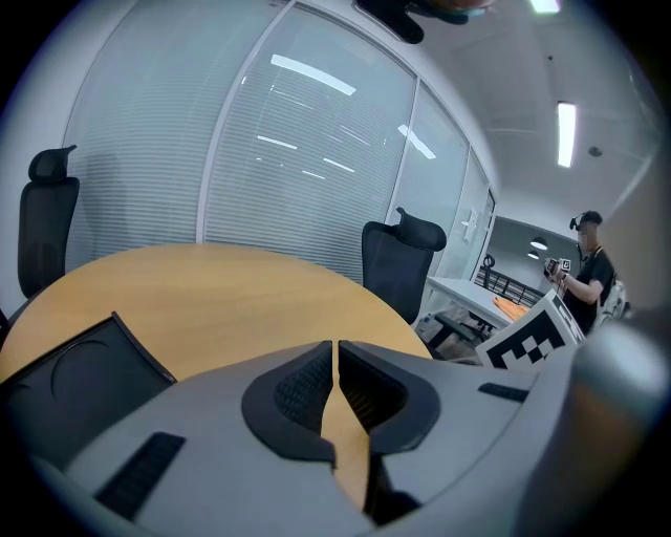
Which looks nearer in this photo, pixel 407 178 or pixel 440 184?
pixel 407 178

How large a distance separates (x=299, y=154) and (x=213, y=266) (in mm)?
612

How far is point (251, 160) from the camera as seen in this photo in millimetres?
565

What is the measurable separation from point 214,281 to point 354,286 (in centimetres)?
44.3

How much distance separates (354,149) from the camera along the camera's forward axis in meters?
0.742

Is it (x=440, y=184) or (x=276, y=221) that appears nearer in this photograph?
(x=276, y=221)

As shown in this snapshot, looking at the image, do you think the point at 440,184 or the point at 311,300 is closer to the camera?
the point at 311,300

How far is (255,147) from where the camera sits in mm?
548

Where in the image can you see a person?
(582, 264)

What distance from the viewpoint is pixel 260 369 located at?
0.066 metres

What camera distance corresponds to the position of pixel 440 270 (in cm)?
169.3

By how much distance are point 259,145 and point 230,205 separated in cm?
29.6

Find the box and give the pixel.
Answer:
(65, 383)

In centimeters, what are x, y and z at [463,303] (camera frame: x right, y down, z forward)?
(81.4, 22.6, 81.1)

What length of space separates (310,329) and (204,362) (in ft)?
0.616

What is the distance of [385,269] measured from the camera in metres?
0.722

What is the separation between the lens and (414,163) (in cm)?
95.1

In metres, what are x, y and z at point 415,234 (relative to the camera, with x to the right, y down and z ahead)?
(0.356, -0.144, 0.634)

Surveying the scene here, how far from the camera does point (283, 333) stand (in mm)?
266
